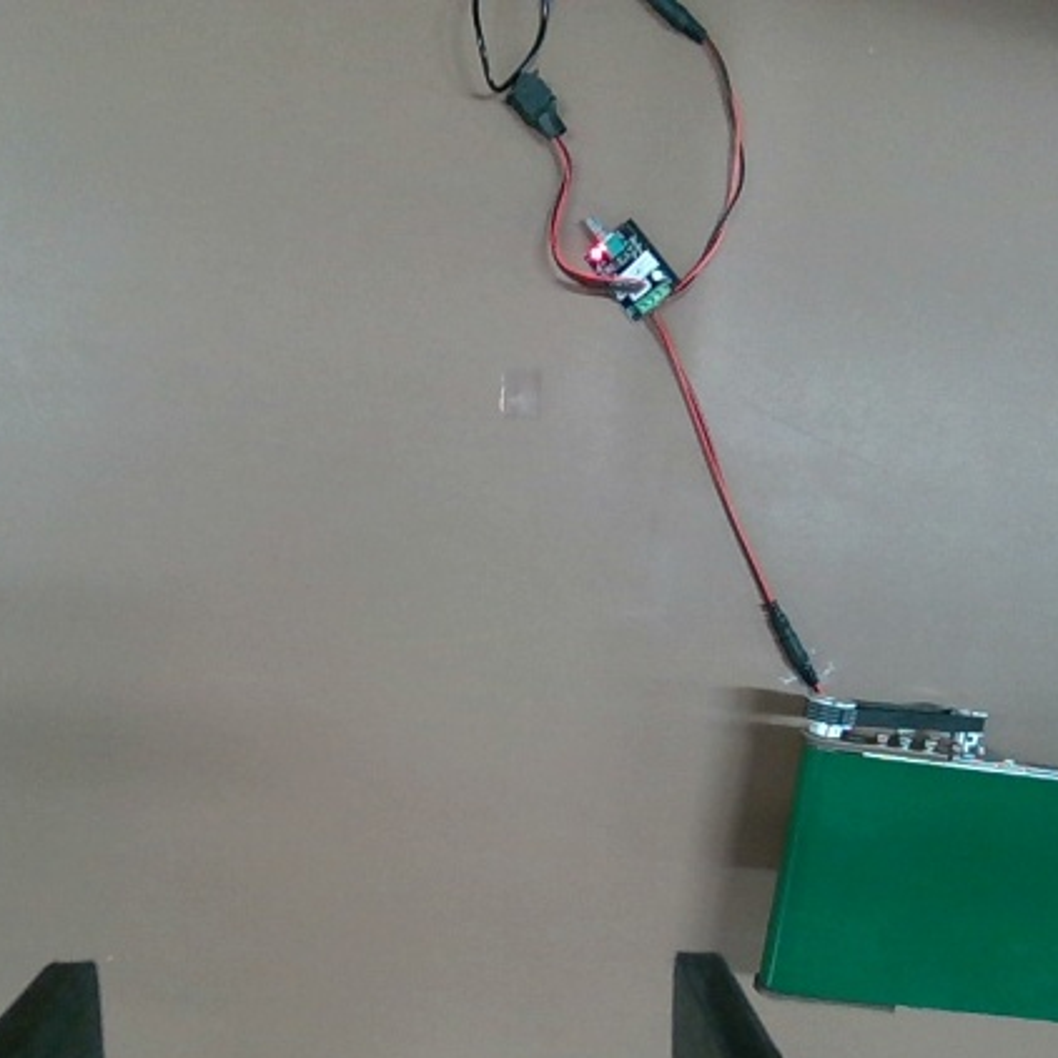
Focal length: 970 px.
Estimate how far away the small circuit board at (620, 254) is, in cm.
56.7
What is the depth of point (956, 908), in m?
0.565
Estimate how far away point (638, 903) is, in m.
0.629
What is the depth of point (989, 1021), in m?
0.653
